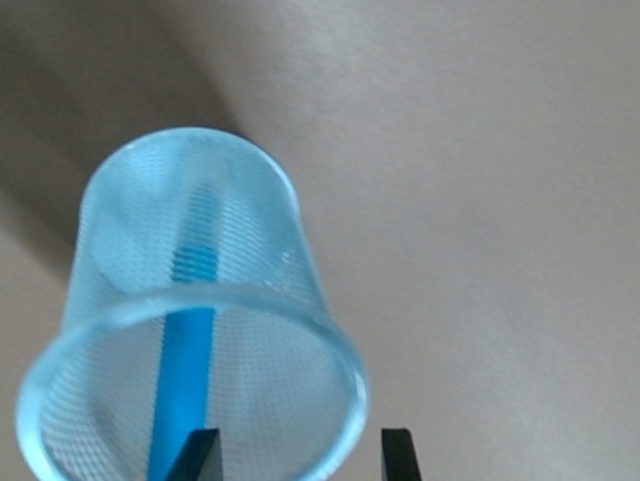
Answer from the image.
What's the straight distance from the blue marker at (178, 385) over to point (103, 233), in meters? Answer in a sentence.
Measured point to point, the blue marker at (178, 385) and point (103, 233) are 0.05 m apart.
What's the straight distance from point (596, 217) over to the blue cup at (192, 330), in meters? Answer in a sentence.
Measured point to point, point (596, 217) and the blue cup at (192, 330) are 0.18 m apart.
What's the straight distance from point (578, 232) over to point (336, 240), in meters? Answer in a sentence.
Measured point to point, point (578, 232) and point (336, 240) are 0.11 m apart.
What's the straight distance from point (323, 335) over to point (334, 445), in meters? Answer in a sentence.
Measured point to point, point (323, 335) and point (334, 445) are 0.04 m apart.
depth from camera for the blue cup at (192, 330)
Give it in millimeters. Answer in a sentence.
The blue cup at (192, 330) lies at roughly 187 mm from the camera.
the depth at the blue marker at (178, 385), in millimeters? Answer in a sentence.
The distance between the lens and the blue marker at (178, 385) is 182 mm.
